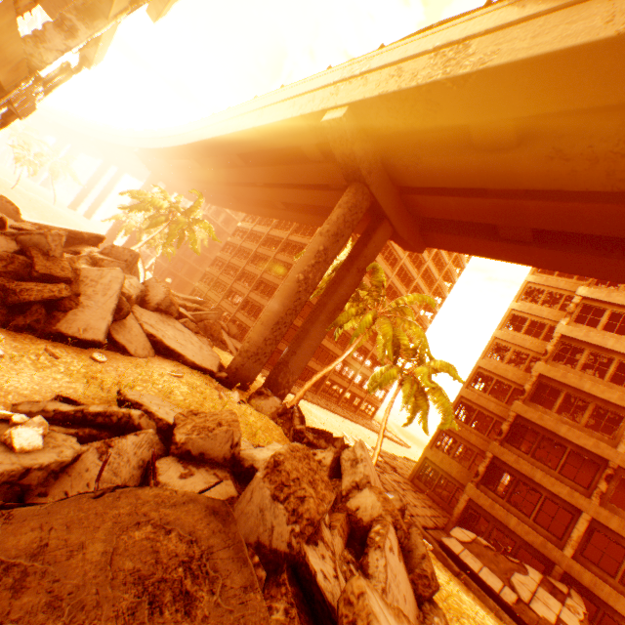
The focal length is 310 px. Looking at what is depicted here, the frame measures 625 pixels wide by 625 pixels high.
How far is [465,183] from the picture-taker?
15.4 m

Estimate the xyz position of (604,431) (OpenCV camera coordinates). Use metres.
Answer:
(22.23, 9.02, 23.75)

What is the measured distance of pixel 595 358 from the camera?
838 inches

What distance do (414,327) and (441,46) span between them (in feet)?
44.5

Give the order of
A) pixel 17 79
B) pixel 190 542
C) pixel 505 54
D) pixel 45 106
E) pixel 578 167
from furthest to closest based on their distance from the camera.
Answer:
pixel 45 106, pixel 578 167, pixel 505 54, pixel 17 79, pixel 190 542

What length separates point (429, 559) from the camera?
7.97 metres

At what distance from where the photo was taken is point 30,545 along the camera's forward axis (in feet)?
7.68

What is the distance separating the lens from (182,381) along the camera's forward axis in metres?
11.9

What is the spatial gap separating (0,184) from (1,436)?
60.9 meters

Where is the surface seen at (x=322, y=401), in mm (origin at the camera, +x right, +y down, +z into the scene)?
(1199, 10446, 36531)

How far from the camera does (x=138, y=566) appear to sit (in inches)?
95.3

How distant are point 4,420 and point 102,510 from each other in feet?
11.4

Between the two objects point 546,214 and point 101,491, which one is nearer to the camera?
point 101,491

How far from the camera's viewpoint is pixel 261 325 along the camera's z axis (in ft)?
56.1

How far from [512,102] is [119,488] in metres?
14.8

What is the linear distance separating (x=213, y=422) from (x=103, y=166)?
256 feet

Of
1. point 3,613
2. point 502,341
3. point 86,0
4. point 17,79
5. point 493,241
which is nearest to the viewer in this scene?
point 3,613

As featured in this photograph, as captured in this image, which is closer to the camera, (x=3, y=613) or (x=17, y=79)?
(x=3, y=613)

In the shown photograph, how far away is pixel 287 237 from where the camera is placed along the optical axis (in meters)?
40.9

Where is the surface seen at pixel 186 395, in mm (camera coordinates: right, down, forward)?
(-4300, 2839, 10625)

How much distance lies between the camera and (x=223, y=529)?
2881mm

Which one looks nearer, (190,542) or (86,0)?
(190,542)

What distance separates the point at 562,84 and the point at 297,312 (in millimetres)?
13759
